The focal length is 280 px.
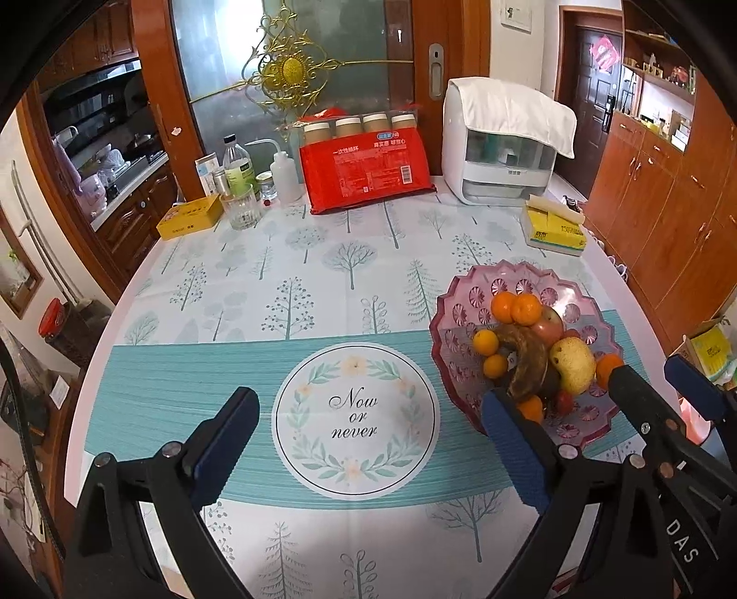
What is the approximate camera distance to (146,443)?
0.293m

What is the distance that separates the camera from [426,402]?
32.9 cm

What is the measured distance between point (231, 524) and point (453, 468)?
271 millimetres

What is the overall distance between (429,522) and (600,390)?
0.264m

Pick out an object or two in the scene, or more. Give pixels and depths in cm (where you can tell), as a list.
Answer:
- yellow tissue pack (555,231): 45.6 cm
- glass (239,208)
- pink scalloped plate (453,318): 34.5 cm
- yellow pear (573,364): 26.1 cm
- yellow tin (188,221): 60.2 cm
- white cloth-covered appliance (502,152): 49.1 cm

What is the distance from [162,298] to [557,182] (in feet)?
11.129

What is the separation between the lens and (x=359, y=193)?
57.4 centimetres

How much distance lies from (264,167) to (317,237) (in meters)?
0.301

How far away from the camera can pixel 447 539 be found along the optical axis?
22.2 centimetres

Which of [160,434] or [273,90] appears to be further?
[273,90]

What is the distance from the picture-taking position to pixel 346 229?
1.838 ft

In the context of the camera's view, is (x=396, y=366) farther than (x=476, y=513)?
Yes

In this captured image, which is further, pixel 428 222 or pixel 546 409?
pixel 428 222

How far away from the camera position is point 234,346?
0.397 metres

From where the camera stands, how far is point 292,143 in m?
0.551

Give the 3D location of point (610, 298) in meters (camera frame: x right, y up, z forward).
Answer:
(0.480, 0.028, 0.405)

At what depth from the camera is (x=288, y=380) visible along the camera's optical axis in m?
0.359

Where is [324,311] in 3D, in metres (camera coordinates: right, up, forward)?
(-0.065, 0.002, 0.430)
